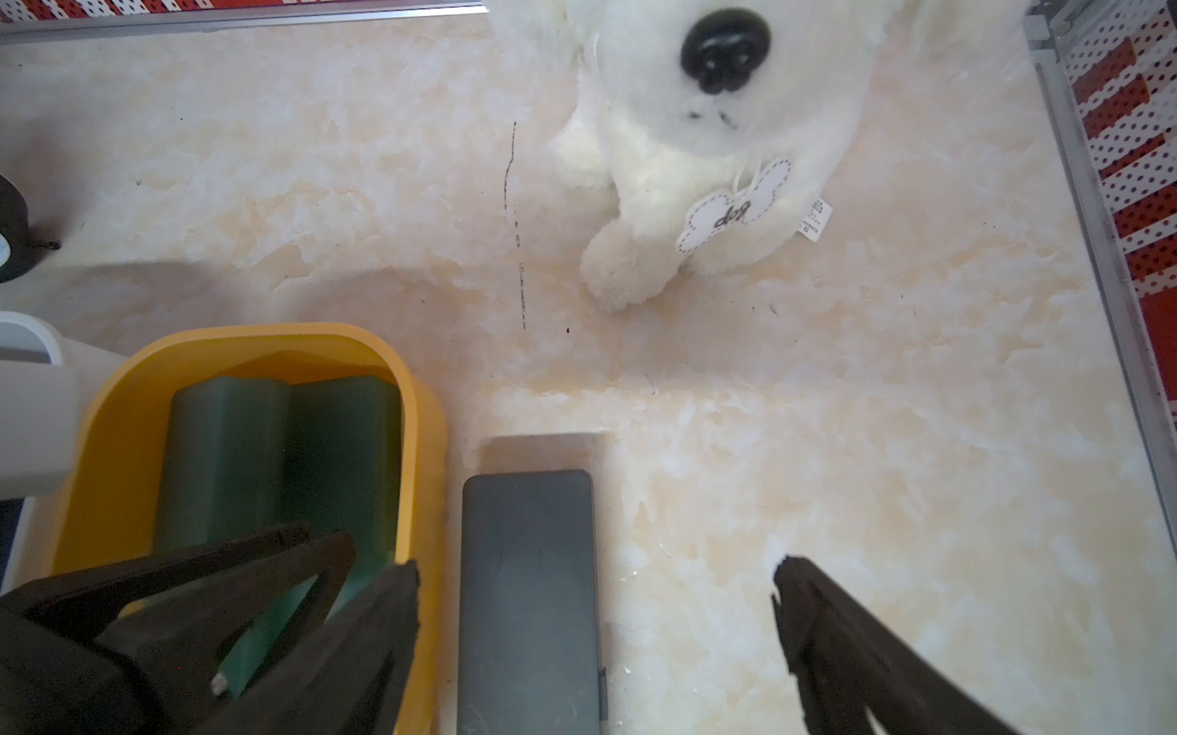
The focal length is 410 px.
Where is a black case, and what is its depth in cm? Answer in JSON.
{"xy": [528, 572], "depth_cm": 20.6}
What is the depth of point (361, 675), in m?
0.081
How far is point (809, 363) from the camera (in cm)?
24.8
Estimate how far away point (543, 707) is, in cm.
19.3
